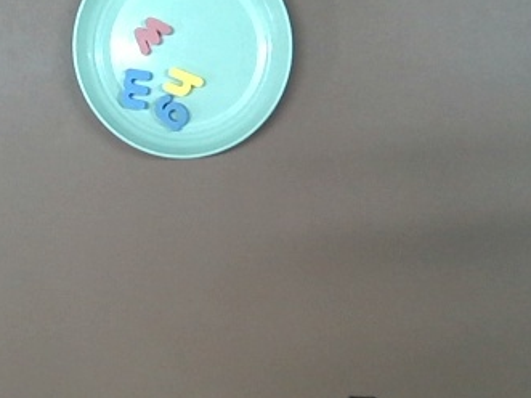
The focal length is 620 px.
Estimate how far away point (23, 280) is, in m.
0.630
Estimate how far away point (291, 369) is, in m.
0.642
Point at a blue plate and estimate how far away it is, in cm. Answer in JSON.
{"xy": [183, 29], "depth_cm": 58.3}
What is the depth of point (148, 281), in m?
0.629
